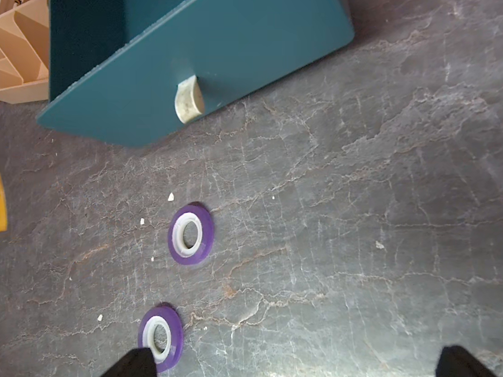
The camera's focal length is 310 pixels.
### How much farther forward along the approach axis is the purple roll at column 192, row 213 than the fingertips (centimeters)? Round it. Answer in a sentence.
In the gripper's forward direction, the gap from the tips to the purple roll at column 192, row 213 measures 19 cm.

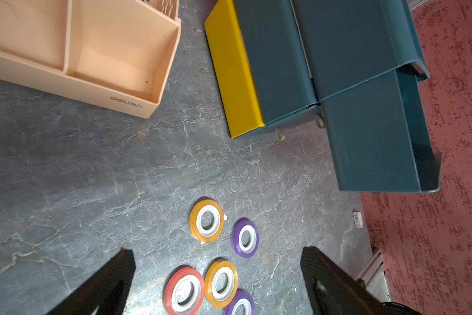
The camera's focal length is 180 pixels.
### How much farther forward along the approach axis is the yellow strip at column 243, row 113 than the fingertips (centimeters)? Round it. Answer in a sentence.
In the gripper's forward direction, the gap from the tips to the yellow strip at column 243, row 113 measures 21 cm.

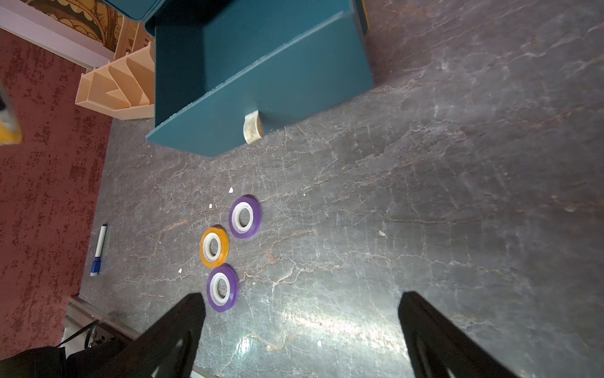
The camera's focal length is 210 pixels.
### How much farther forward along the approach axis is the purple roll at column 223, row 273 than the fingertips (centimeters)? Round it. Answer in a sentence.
In the gripper's forward direction, the gap from the tips to the purple roll at column 223, row 273 measures 15 cm.

